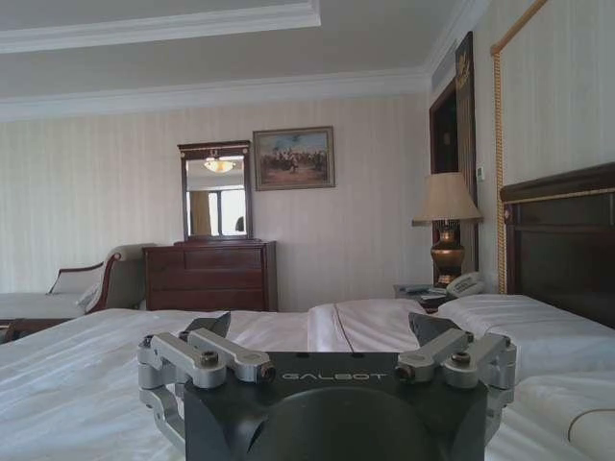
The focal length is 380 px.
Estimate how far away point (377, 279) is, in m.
3.710
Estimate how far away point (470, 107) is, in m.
2.472
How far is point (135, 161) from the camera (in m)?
3.902
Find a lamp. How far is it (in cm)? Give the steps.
Pixel: (447, 206)
Edge pixels: (428, 176), (462, 257)
Apparent size = sqrt((462 - 428)^2 + (257 - 176)^2) = 88 px
Real size ≈ 55.4 cm
Depth = focal length * real size / apparent size = 380 * 55.4 / 88 = 239.2 cm
